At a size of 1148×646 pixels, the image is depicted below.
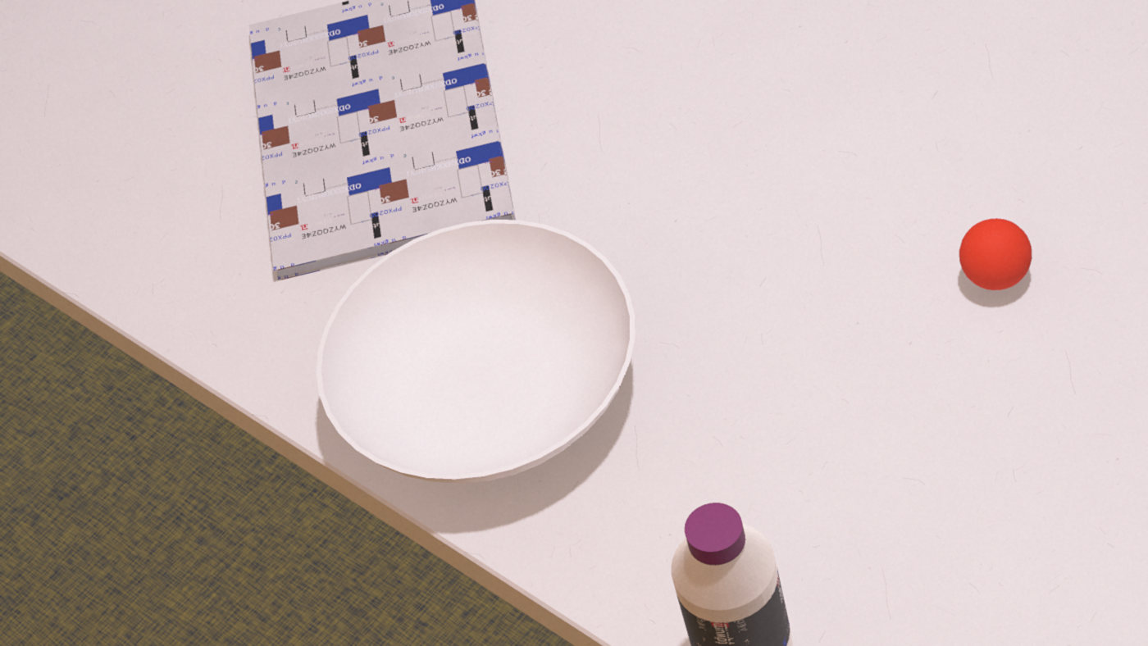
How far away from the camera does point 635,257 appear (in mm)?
1548

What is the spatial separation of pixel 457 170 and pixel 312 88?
13.7 centimetres

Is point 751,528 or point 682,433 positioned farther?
point 682,433

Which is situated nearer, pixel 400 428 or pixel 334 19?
pixel 400 428

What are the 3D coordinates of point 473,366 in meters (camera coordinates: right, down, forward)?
(-0.061, 0.026, 1.513)

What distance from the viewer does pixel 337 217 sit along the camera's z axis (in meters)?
1.600

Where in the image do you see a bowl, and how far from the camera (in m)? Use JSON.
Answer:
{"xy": [476, 351], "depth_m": 1.519}

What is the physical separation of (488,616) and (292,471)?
0.271m

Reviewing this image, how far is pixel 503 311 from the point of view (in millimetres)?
1532

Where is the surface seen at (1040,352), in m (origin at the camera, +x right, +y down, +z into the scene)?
(0.272, 0.017, 1.447)

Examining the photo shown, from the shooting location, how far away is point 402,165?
161.8cm

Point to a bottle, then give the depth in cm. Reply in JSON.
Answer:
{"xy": [728, 582], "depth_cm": 127.5}

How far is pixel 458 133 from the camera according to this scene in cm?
162.7

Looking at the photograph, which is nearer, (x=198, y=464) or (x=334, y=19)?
(x=334, y=19)

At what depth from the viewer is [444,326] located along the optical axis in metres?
1.532

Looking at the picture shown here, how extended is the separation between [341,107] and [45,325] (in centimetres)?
100.6

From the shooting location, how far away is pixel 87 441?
2469mm

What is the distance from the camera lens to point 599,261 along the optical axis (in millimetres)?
1492
